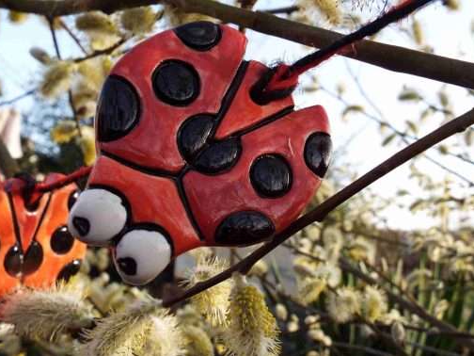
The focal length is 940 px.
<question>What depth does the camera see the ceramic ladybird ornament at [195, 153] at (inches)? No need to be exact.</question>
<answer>10</answer>
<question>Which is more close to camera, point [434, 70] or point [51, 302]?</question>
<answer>point [434, 70]</answer>
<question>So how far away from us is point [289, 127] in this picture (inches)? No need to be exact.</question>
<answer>11</answer>
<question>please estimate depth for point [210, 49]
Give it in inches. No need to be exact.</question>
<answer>11</answer>
